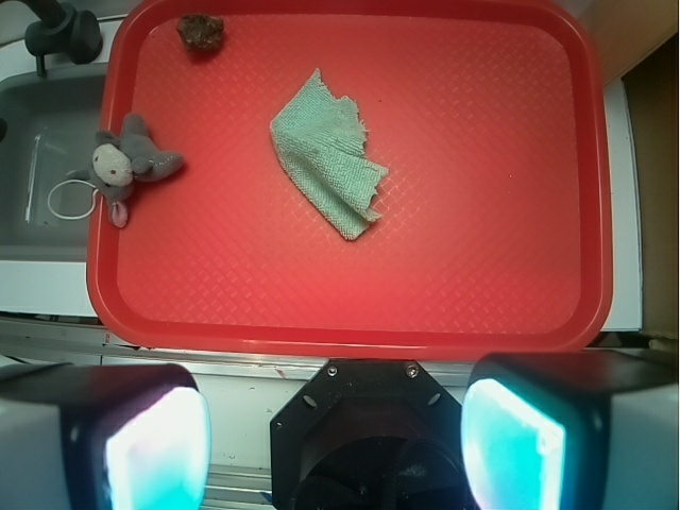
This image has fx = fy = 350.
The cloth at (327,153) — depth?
0.250 m.
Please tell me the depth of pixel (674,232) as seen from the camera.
0.248 m.
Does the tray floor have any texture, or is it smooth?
It's textured, with a fine raised crisscross pattern.
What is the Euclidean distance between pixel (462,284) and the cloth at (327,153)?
0.147 m.
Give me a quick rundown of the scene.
A red tray sits over a white surface next to a grey sink basin with a dark tap. On it are a small plush animal, a dark brown lump and a green piece of fabric with a ragged edge. Two gripper fingers with bright glowing pads show at the bottom of the frame.
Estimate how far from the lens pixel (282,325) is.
0.281 m.
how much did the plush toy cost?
Can't tell from a photo.
